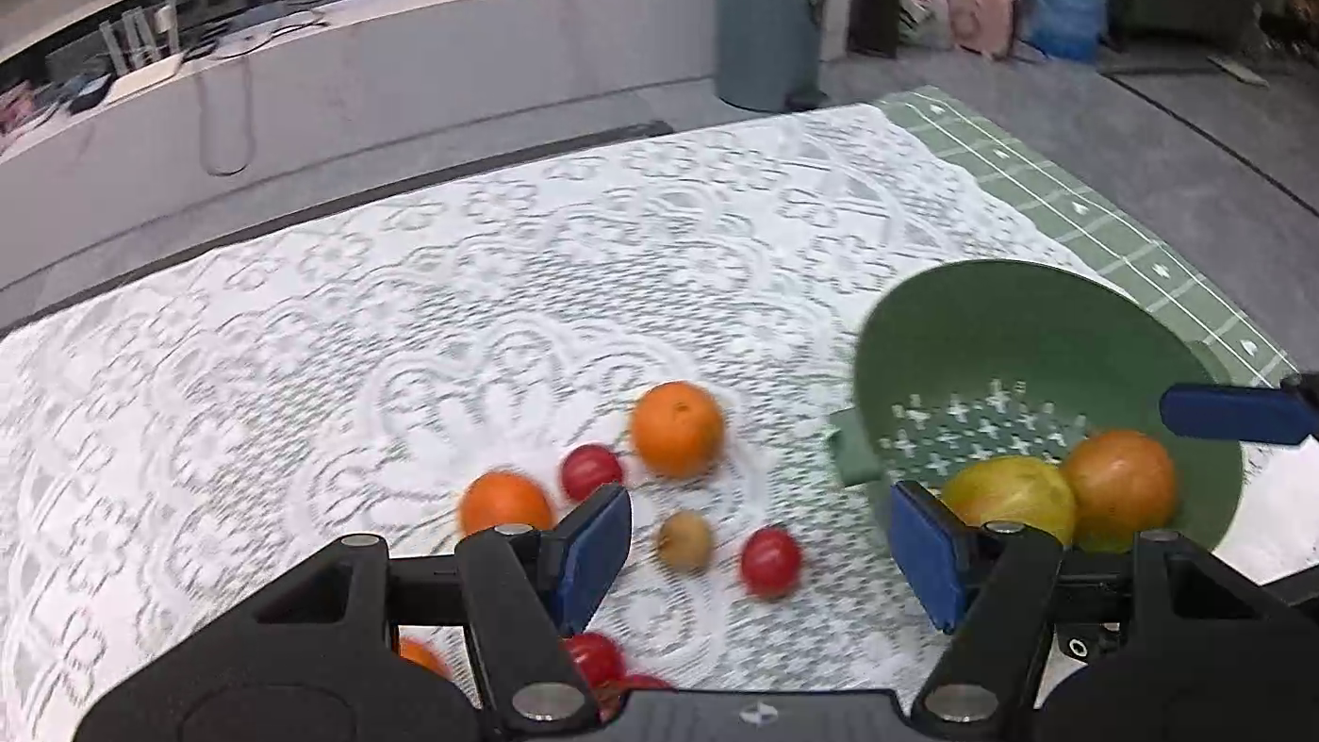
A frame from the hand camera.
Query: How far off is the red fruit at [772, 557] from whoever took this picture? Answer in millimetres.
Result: 291 millimetres.
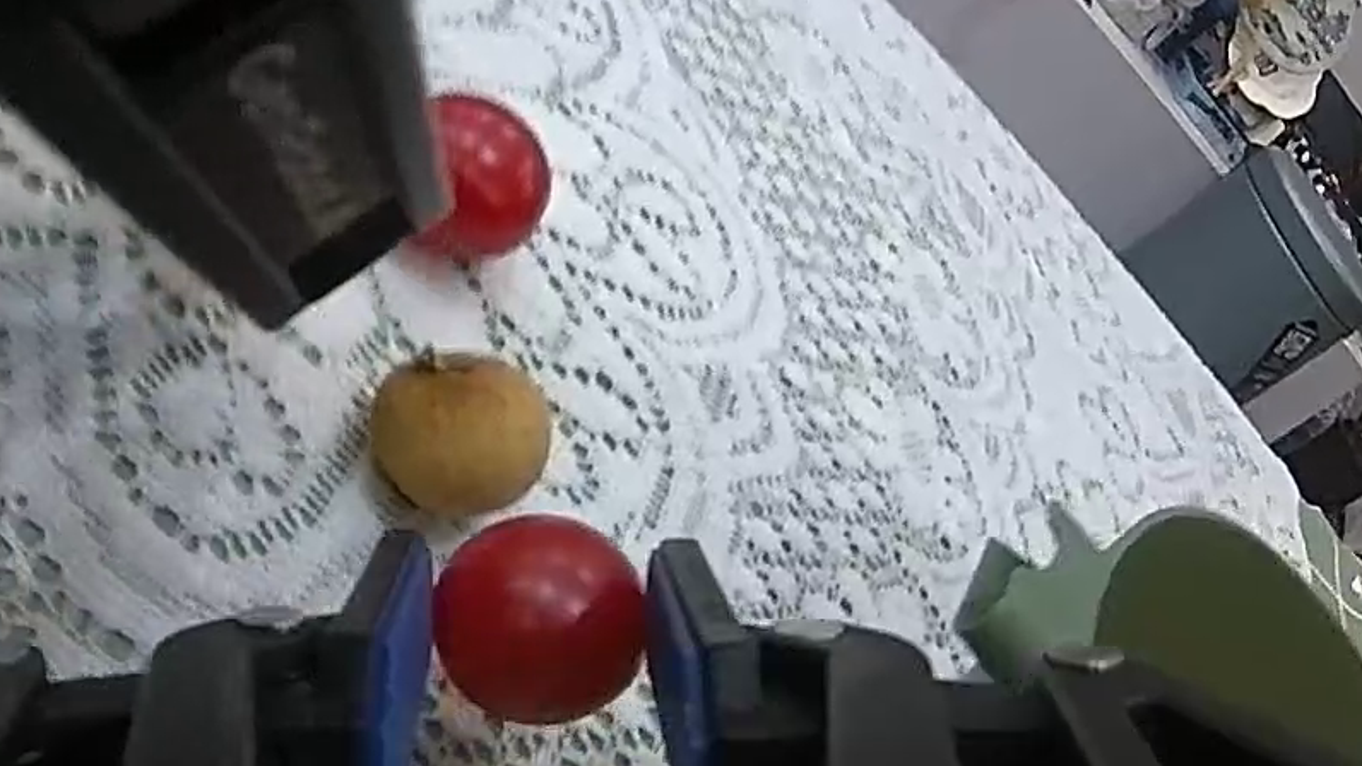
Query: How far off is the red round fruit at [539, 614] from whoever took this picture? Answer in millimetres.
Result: 149 millimetres.
